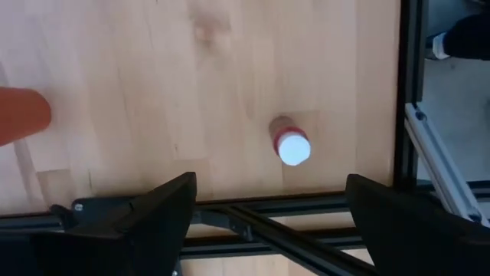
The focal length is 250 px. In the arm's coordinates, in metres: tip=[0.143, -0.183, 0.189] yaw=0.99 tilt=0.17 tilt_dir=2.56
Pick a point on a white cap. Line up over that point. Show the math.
White cap: at (290, 143)
Going straight down, the gripper lands at: (256, 126)
Error right in the image ~ 0.025 m
Error up in the image ~ -0.002 m
Image right, in the arm's axes = (cos(yaw), sin(yaw)) = (cos(0.99), sin(0.99)) = (0.549, 0.836)
Image up, in the arm's axes = (-sin(yaw), cos(yaw)) = (-0.836, 0.549)
Move = error right * image right + error up * image up = 0.025 * (0.549, 0.836) + (-0.002) * (-0.836, 0.549) = (0.015, 0.020) m
New position = tip + move = (0.143, -0.183) + (0.015, 0.020) = (0.158, -0.163) m
Length of the move = sqrt(0.015**2 + 0.020**2) = 0.025 m
Lined up before moving (within 0.02 m)? 0.025 >= 0.02, so no
